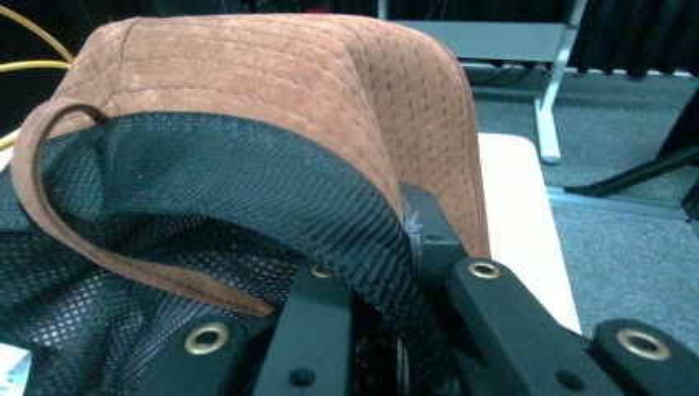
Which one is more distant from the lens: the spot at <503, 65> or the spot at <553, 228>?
spot at <503, 65>
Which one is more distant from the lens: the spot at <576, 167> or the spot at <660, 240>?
spot at <576, 167>
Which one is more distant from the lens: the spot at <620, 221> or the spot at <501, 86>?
spot at <501, 86>
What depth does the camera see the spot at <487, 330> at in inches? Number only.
2
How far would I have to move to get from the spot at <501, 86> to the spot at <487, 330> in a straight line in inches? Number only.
81
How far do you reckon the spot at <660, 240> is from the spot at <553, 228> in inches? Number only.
41
